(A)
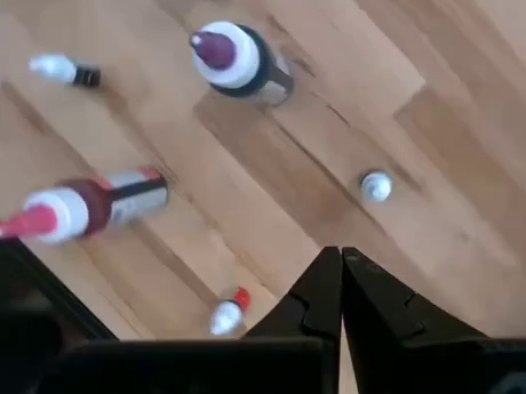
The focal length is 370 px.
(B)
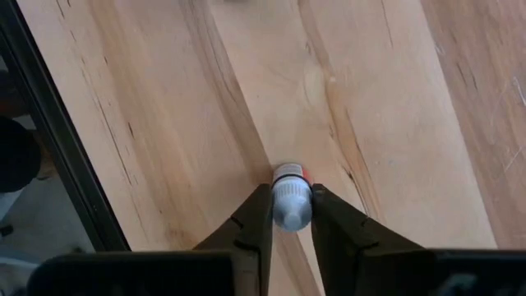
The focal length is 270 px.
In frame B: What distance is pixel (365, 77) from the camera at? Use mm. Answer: 120mm
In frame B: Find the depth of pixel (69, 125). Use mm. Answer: 143mm
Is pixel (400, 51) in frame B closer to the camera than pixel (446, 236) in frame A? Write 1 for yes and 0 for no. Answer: 1
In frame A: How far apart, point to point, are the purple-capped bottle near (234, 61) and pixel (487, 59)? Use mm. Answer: 159mm
